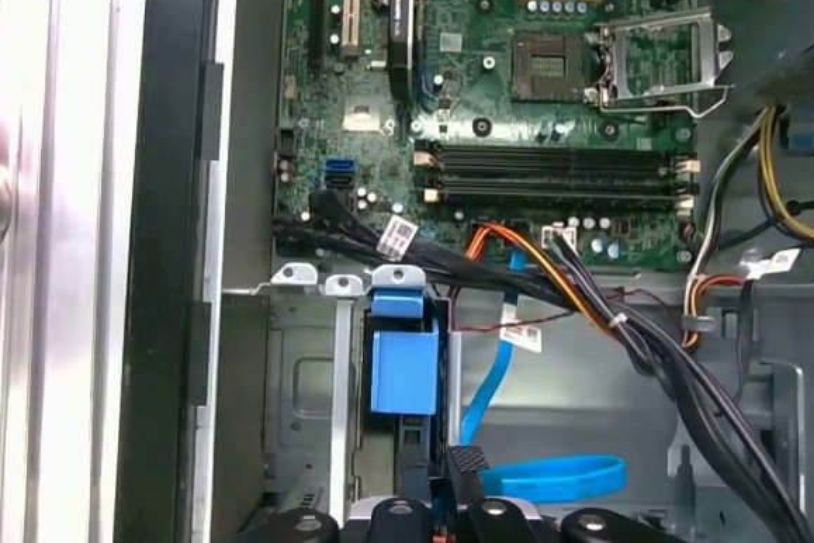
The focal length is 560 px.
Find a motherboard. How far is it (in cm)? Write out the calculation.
Pixel: (453, 40)
Edge pixels: (283, 71), (690, 94)
Size in pixels = sqrt((690 - 283)^2 + (94 - 71)^2) = 408 px
Real size ≈ 23.4 cm
Distance from the camera = focal length * real size / size in pixels = 560 * 23.4 / 408 = 32.1 cm
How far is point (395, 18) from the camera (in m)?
0.263
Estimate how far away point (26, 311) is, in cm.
34.6
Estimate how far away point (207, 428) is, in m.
0.171
